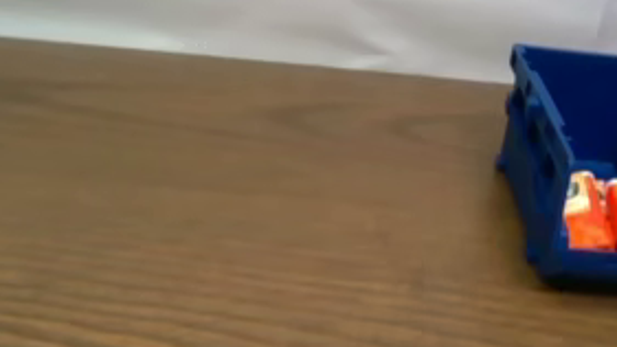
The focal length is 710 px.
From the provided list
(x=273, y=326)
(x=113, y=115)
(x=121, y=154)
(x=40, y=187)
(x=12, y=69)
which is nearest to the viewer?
(x=273, y=326)

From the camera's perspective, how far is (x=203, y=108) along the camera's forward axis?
52.2 cm

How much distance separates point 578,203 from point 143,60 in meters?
0.361

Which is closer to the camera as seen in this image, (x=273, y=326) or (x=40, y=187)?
(x=273, y=326)

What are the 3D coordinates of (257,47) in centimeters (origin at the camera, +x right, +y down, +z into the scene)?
(-4.1, -10.4, 59.4)

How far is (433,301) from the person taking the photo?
14.27 inches

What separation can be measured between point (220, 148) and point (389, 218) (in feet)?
0.418

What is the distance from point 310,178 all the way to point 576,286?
171mm

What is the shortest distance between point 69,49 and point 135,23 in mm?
58

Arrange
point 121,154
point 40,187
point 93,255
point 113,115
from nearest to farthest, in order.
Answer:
point 93,255
point 40,187
point 121,154
point 113,115

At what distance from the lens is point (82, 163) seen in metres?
0.448

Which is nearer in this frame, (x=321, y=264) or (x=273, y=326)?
(x=273, y=326)

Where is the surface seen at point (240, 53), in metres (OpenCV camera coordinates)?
(-0.056, -0.099, 0.597)

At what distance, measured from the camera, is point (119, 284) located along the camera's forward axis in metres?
0.356

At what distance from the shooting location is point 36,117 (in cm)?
49.3

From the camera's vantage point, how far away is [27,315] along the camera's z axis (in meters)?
0.334

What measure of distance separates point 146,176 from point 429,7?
267mm

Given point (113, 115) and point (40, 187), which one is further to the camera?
point (113, 115)

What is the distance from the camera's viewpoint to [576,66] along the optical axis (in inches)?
18.03

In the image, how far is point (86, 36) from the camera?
1.961 ft

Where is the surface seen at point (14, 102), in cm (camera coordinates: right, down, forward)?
(-20.7, -5.0, 51.0)

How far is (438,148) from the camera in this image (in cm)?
50.0

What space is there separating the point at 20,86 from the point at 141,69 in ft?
0.299
